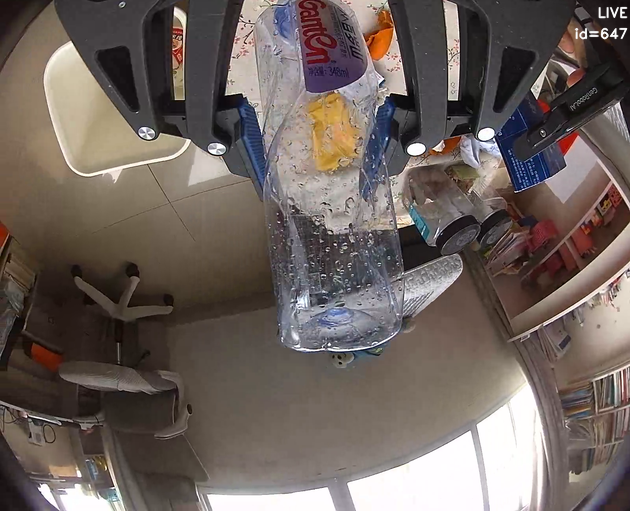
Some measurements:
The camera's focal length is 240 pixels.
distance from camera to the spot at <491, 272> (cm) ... 116.1
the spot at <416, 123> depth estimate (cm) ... 6.9
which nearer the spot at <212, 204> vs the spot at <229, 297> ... spot at <212, 204>
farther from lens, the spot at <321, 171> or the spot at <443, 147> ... spot at <443, 147>
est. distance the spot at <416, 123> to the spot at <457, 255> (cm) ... 74.3
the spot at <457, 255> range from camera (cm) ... 67.9
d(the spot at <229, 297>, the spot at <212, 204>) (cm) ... 67.1
